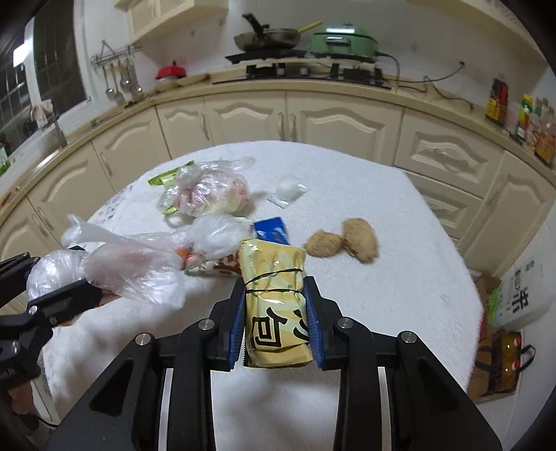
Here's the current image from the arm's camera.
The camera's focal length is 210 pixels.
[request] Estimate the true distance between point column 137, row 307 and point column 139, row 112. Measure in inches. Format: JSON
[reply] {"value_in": 48.3}
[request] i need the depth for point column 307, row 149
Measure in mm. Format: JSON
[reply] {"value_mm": 352}
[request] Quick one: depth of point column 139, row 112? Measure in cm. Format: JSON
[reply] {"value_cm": 91.8}
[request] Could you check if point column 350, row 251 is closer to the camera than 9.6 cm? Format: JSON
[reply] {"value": false}
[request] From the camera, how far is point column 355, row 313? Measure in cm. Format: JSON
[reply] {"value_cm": 14.7}
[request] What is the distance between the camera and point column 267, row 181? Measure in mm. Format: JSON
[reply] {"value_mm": 286}
